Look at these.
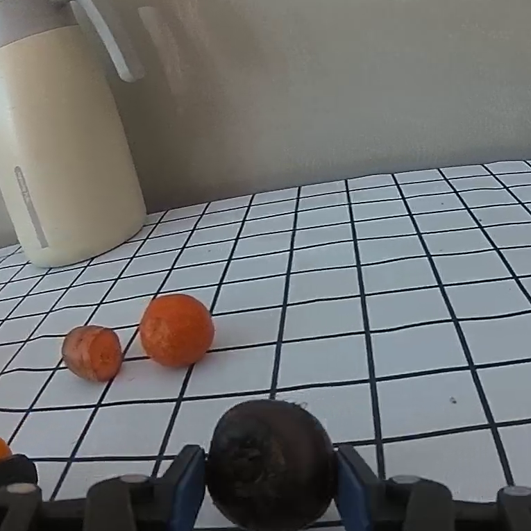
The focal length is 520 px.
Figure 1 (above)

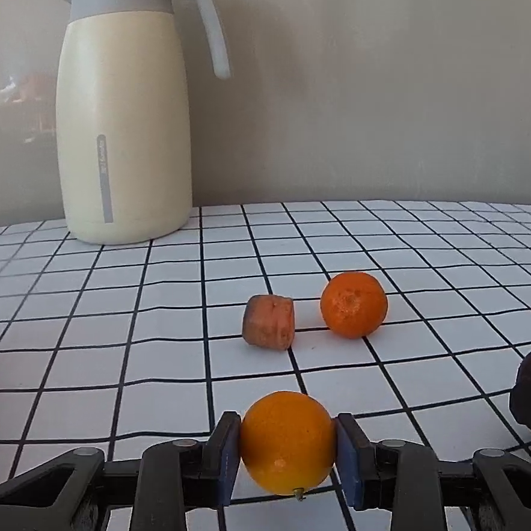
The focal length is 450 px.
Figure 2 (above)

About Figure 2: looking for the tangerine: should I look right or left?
right
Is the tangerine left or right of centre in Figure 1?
left
